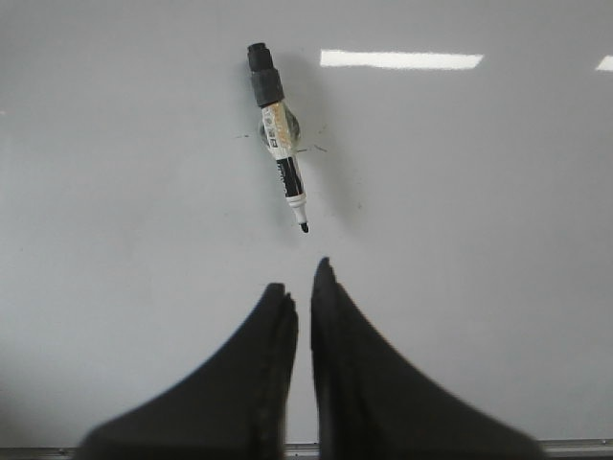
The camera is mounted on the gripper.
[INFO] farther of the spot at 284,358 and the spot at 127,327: The spot at 127,327
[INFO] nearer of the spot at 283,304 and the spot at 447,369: The spot at 283,304
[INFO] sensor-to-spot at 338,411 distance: 84 millimetres
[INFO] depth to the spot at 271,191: 364 millimetres
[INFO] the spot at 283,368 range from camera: 103 millimetres
